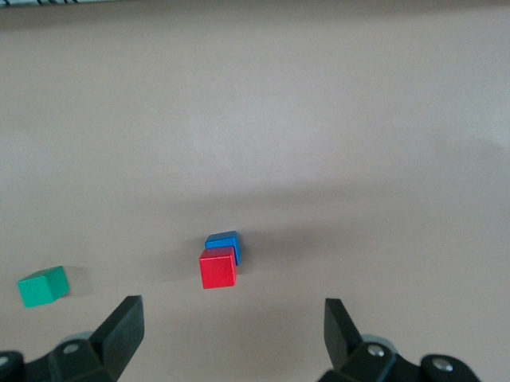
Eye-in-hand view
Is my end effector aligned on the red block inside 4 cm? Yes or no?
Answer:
no
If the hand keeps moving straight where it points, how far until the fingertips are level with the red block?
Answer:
28.8 cm
